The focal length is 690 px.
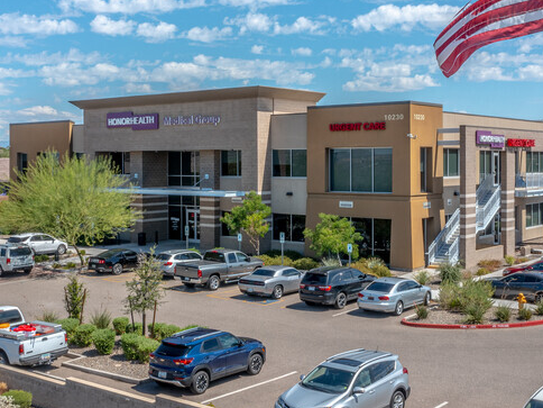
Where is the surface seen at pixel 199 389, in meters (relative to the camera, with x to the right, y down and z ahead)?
(-1.92, 4.89, 18.46)

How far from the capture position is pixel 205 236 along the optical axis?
4497 centimetres

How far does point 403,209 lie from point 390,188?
5.19ft

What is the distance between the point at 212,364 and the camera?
739 inches

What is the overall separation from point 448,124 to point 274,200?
11.4 meters

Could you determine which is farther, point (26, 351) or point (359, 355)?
point (26, 351)

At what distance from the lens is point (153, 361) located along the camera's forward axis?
1885cm

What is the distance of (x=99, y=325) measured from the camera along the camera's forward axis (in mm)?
24906

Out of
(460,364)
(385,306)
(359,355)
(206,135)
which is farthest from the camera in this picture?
(206,135)

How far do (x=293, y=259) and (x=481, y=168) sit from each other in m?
13.2

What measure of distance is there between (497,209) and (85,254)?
26.0 meters

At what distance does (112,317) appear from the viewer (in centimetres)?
2773

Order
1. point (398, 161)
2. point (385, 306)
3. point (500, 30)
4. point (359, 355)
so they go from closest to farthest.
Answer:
point (500, 30), point (359, 355), point (385, 306), point (398, 161)

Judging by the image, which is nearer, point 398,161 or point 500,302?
point 500,302

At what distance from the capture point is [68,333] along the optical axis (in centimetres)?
2389

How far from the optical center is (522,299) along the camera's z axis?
1072 inches

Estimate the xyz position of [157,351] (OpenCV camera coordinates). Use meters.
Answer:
(-3.12, 4.01, 19.01)

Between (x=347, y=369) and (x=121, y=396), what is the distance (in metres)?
5.53

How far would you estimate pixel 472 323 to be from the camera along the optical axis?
25340 mm

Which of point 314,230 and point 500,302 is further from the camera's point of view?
point 314,230

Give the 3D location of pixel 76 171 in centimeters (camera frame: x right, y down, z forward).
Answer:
(-1159, -195, 4073)

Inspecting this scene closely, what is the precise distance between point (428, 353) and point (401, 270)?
48.8ft

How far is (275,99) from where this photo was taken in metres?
43.1
